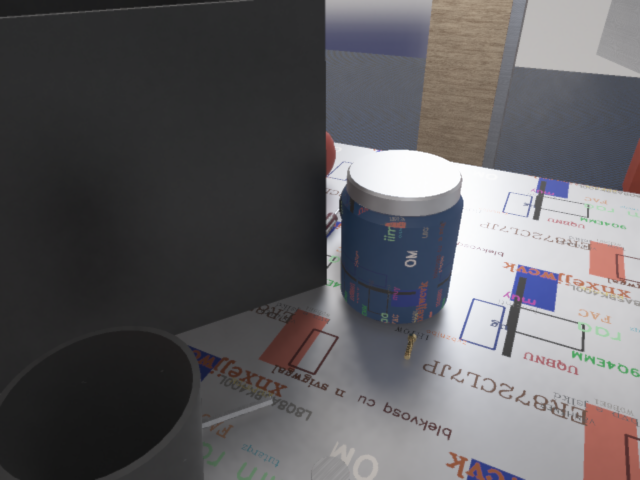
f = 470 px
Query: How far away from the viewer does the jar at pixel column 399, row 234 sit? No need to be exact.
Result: Somewhere near 31 centimeters.
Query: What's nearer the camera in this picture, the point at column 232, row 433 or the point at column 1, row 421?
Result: The point at column 1, row 421 is in front.
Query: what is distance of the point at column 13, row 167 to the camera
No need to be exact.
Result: 25 centimeters or so.
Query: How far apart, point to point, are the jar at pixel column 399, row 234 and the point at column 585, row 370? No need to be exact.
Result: The distance is about 16 centimeters.
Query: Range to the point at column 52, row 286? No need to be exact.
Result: It's 29 centimeters away.
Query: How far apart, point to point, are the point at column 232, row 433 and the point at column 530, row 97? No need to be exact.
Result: Approximately 375 centimeters.
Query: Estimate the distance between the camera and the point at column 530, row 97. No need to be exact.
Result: 347 centimeters from the camera.
